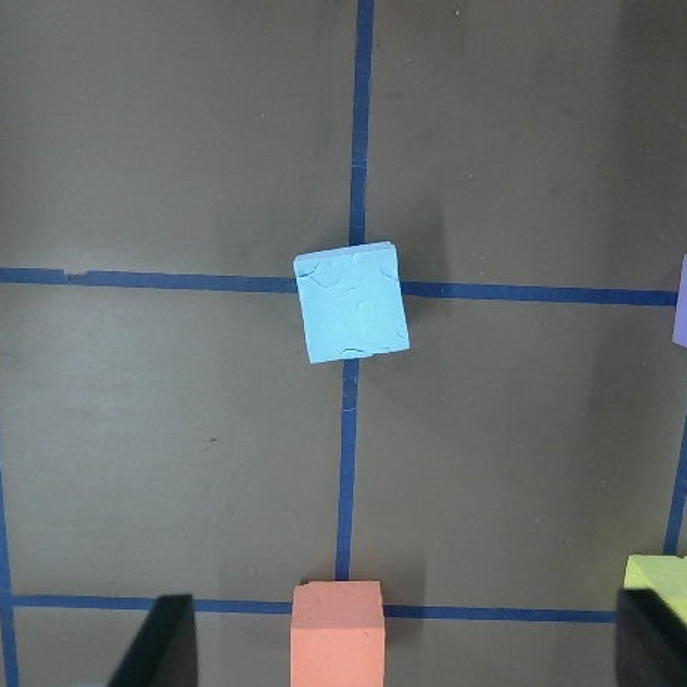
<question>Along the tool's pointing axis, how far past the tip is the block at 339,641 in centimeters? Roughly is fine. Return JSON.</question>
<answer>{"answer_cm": 27}</answer>
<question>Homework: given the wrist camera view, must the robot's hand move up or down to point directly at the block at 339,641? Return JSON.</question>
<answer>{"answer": "down"}</answer>
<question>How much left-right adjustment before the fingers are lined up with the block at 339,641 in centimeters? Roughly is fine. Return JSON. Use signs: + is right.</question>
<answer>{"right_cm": -2}</answer>
